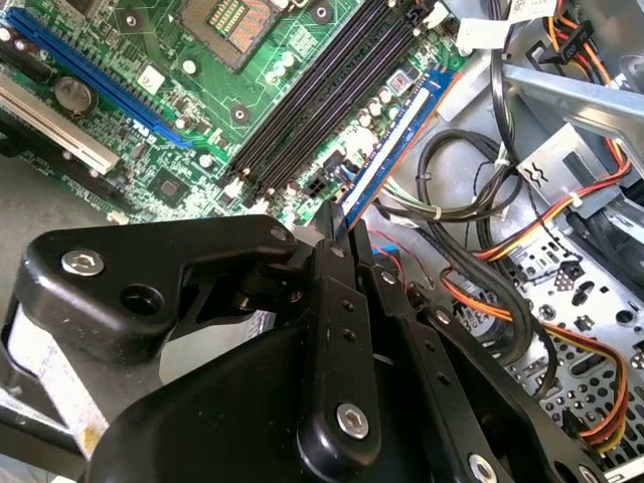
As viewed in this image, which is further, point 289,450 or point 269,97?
point 269,97

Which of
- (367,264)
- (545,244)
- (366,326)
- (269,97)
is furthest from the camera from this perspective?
(545,244)

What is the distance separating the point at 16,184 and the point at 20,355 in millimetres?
231

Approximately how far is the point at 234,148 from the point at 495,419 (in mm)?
219

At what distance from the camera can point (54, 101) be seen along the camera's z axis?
24.0 centimetres

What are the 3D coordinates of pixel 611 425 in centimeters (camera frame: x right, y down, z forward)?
(14.0, 8.9, 19.0)

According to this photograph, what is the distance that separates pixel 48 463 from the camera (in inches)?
6.28

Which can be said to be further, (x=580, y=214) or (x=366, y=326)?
(x=580, y=214)

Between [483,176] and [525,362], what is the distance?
12.8 cm

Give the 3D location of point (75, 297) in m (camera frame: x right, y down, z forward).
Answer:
(-0.039, 0.009, 0.063)

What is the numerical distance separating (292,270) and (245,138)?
168 millimetres

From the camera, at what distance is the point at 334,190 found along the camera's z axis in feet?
0.899

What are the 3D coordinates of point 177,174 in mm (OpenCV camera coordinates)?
(-96, -44, 266)

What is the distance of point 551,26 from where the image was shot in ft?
0.661

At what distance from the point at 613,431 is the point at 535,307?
0.326 feet

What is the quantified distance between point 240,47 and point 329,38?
0.168 feet

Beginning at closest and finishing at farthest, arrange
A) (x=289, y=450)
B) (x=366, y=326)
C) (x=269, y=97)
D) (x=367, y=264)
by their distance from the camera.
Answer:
(x=289, y=450), (x=366, y=326), (x=367, y=264), (x=269, y=97)

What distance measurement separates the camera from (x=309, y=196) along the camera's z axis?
27.2 centimetres

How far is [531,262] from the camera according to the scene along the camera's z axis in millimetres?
303

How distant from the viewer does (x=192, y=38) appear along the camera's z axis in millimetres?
227

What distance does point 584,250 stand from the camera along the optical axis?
26.5 cm

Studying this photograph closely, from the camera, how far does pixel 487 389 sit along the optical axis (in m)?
0.092

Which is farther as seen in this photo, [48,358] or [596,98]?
[596,98]
